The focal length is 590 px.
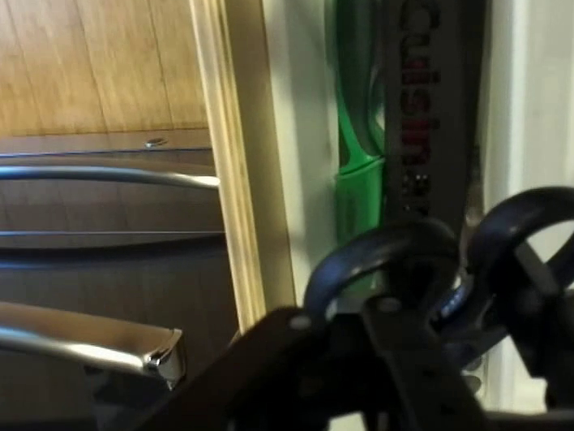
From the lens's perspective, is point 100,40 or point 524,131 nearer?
point 524,131

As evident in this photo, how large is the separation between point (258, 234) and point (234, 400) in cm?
16.7

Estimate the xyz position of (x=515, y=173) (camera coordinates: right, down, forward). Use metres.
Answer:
(0.097, -0.018, 0.244)

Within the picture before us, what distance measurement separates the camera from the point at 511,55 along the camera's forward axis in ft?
0.761

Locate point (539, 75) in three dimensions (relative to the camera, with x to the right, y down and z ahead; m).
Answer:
(0.110, -0.061, 0.251)

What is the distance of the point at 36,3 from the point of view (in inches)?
46.45

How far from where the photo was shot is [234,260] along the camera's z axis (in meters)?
0.257

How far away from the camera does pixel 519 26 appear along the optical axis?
0.759ft

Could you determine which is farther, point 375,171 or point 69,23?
point 69,23

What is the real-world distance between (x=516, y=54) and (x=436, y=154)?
55 mm

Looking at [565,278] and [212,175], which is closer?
[565,278]

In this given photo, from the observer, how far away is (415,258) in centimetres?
15.1

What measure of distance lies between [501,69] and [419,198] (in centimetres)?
6.8

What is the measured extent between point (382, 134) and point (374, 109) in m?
0.012

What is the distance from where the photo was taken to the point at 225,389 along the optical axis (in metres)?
0.100

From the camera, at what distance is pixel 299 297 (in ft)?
0.982

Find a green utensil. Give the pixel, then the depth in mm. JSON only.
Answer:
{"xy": [355, 101], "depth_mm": 269}

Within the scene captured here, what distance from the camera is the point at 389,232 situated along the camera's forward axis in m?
0.155
